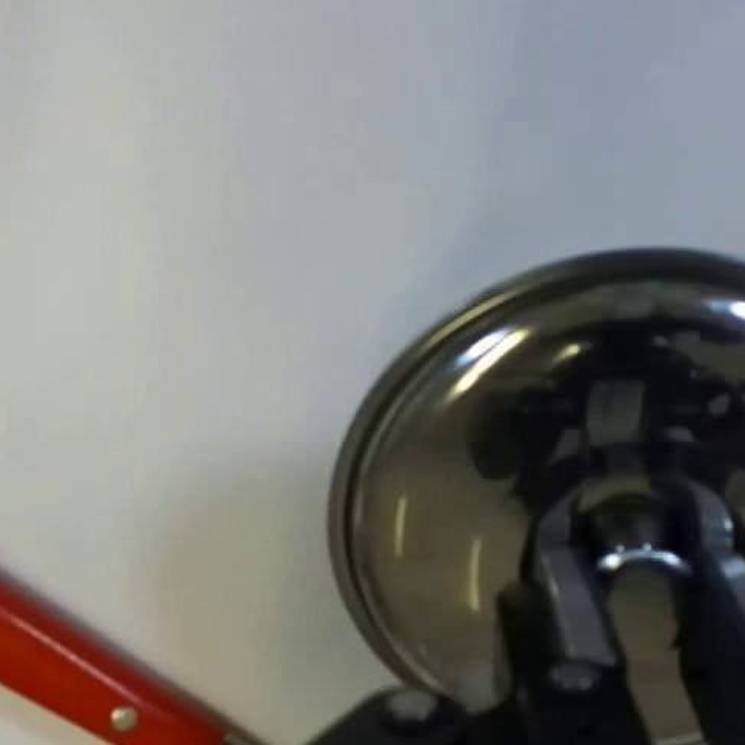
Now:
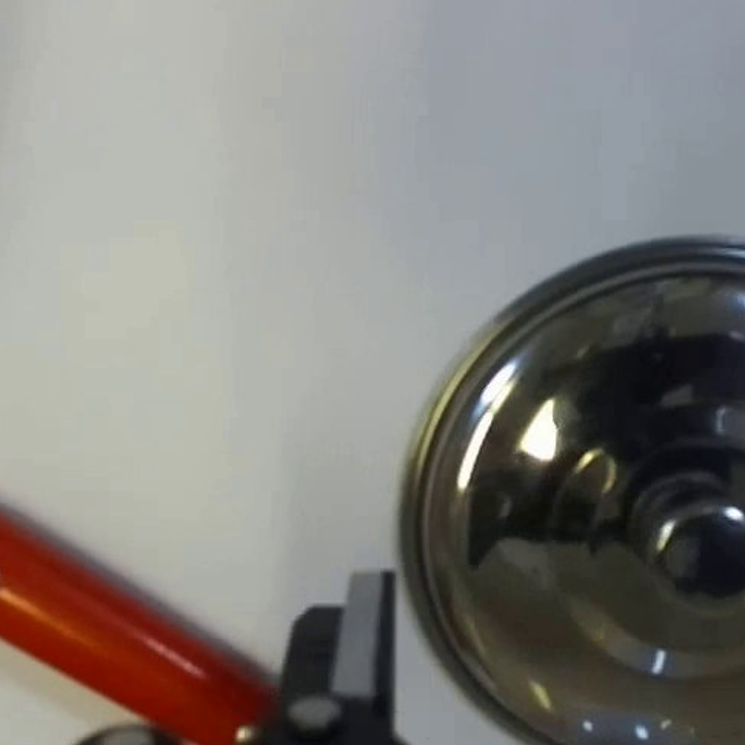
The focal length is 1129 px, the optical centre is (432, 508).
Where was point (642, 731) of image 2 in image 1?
hidden
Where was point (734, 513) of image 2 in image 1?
moved
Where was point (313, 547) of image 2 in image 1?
[186, 558]
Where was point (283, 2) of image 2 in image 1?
[174, 104]
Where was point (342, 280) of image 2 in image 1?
[217, 336]
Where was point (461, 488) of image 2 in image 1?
moved
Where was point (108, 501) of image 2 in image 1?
[7, 514]
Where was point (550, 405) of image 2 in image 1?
moved
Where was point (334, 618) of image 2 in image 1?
on the gripper
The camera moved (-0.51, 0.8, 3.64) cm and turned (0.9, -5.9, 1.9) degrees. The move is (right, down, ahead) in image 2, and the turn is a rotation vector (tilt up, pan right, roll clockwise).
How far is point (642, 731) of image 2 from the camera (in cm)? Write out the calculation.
In image 1: hidden, so can't triangulate
Estimated depth ≈ 18.6 cm
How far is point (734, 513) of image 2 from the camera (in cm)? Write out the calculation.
In image 1: it moved, so can't triangulate
Estimated depth ≈ 17.3 cm
